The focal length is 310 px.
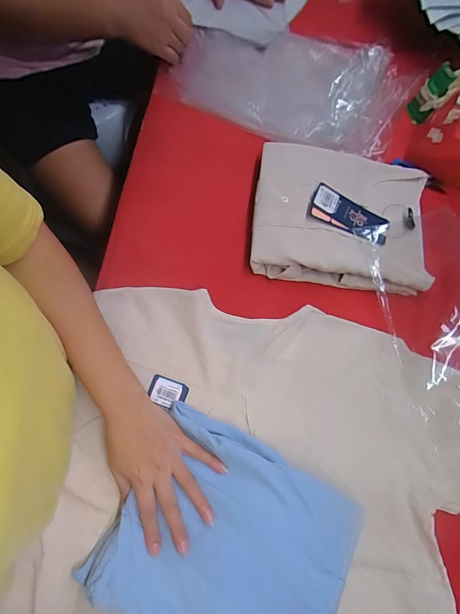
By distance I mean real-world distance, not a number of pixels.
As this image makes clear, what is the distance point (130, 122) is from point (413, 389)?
0.86 meters

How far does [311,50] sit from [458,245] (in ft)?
1.54

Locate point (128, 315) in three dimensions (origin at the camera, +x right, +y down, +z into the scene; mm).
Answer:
(-140, 15, 417)

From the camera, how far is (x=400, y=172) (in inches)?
21.68

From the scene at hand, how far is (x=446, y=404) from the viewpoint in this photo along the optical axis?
43.1cm

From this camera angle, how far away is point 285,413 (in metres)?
0.40

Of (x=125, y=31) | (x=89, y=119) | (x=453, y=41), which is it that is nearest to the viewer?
(x=125, y=31)

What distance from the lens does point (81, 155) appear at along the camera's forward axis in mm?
645

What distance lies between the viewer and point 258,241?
18.06 inches

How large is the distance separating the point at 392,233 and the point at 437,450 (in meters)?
0.30

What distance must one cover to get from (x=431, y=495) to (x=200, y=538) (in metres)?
0.28

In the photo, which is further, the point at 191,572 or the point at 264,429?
the point at 264,429

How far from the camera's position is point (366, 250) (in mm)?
464

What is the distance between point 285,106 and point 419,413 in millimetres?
527

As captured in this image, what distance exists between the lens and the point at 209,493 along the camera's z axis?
330 mm

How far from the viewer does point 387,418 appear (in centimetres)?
41.7

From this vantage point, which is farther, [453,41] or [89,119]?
[89,119]

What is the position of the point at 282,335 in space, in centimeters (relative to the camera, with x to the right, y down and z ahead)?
(7.0, 4.3, 43.5)

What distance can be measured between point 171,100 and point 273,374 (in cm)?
48.9

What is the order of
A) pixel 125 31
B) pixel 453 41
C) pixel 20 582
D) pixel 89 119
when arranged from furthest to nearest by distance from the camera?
pixel 89 119 > pixel 453 41 > pixel 125 31 > pixel 20 582

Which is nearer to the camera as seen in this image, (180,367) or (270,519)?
(270,519)

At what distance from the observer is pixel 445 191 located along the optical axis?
0.57 meters

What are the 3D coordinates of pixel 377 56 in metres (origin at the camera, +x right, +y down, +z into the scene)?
(0.236, -0.402, 0.592)
